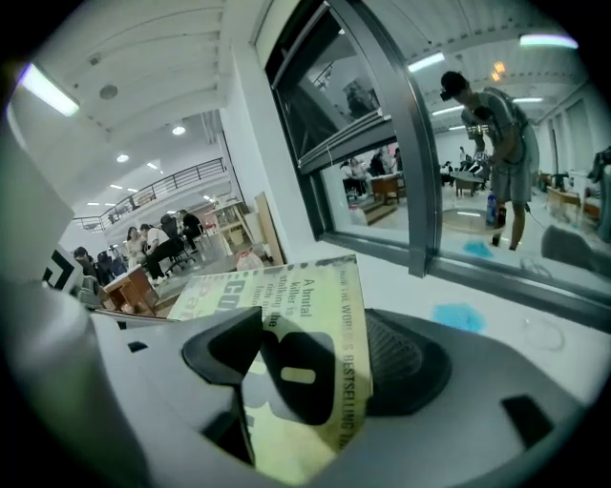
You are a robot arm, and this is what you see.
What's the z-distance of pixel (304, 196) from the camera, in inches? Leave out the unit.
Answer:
45.9
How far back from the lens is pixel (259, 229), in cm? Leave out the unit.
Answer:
208.1
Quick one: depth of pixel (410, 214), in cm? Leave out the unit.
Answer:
47.7
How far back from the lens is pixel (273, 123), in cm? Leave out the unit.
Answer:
93.9
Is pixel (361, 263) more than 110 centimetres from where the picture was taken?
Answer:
no
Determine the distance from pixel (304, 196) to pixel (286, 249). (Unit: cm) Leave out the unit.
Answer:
53.5
